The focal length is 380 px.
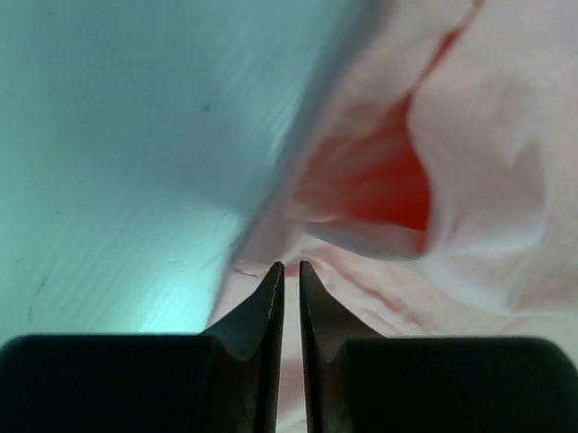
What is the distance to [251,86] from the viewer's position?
116mm

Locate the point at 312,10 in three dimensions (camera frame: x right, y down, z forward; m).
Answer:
(0.007, -0.059, 0.107)

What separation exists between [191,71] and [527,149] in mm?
127

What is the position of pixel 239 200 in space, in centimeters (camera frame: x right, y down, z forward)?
(-1.8, -0.6, 13.8)

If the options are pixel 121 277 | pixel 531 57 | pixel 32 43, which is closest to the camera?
pixel 32 43

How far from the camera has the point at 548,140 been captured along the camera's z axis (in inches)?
5.63

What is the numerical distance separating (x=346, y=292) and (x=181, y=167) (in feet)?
0.319

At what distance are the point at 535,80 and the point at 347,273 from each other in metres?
0.103

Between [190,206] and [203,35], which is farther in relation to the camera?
[190,206]

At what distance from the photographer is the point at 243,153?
0.128 metres

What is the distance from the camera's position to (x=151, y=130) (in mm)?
117

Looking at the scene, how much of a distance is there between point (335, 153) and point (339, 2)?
0.048 meters

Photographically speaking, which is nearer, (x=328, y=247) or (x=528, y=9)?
(x=528, y=9)

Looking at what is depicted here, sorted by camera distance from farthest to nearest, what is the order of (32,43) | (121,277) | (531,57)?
(121,277) > (531,57) > (32,43)

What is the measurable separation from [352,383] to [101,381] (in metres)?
0.022

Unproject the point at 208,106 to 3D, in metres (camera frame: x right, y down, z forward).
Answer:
(-0.025, -0.034, 0.117)

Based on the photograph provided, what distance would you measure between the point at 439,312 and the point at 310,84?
5.86 inches

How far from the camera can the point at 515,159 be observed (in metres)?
0.145

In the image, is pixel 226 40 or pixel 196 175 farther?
pixel 196 175

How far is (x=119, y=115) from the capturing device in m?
0.113

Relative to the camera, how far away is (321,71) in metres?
0.117

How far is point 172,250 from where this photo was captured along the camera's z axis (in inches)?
5.66

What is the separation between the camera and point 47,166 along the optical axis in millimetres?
116
